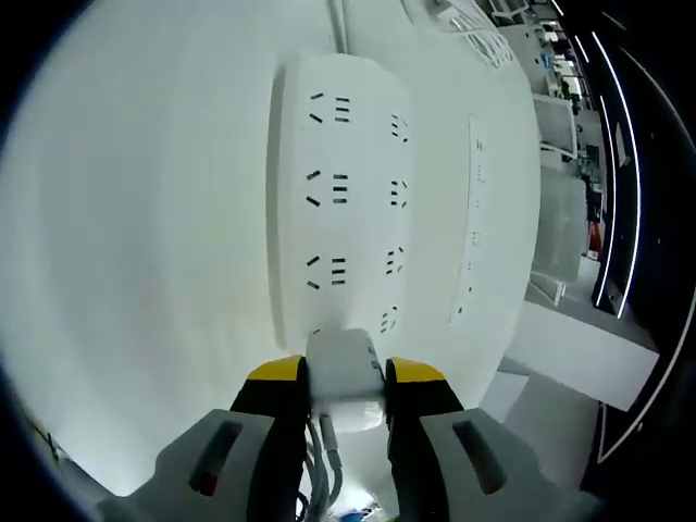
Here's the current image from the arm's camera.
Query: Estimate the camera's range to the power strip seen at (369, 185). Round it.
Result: 13 centimeters
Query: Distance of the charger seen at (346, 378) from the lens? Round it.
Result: 9 centimeters
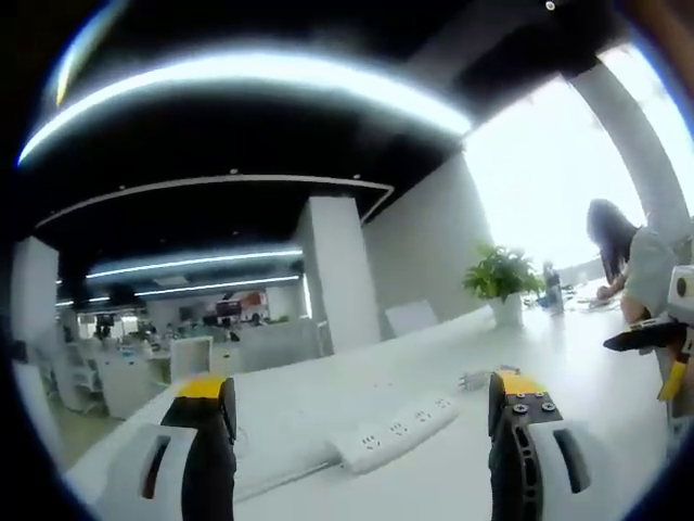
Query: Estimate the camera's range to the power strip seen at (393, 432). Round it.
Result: 25 centimeters
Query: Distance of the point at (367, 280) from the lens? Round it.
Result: 342 centimeters
